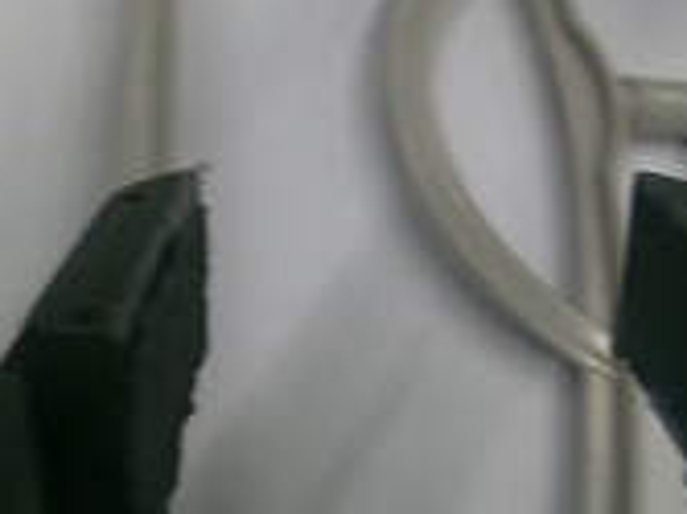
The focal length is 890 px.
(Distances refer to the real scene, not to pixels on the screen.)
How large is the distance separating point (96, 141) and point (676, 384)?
0.130m

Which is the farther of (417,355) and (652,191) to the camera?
(417,355)

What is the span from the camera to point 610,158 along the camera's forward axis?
0.646 ft

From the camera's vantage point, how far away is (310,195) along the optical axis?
184 millimetres

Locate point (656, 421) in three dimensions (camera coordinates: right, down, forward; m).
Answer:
(0.060, 0.031, 0.173)

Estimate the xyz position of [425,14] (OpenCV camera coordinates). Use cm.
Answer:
(2.0, -5.8, 21.0)

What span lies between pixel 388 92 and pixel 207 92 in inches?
1.59

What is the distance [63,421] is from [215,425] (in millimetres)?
90

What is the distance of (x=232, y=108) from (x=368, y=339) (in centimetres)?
5.9

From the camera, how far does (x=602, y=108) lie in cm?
20.5

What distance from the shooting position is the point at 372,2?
21.0cm

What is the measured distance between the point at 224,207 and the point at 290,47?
0.147ft

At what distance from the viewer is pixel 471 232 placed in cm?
18.2

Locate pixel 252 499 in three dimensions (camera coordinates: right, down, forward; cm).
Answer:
(-1.6, 4.1, 15.7)

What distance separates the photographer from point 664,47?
0.710 ft

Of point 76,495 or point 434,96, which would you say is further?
point 434,96

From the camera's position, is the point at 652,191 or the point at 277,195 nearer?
the point at 652,191

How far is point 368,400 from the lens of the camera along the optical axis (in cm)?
16.7

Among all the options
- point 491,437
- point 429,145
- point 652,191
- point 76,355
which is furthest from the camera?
point 429,145

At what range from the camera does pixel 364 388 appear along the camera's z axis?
168 mm

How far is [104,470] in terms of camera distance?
7.3 cm

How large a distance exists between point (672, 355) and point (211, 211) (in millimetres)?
108

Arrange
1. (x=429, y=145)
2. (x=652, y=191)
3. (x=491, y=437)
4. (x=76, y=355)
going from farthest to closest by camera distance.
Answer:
(x=429, y=145) → (x=491, y=437) → (x=652, y=191) → (x=76, y=355)
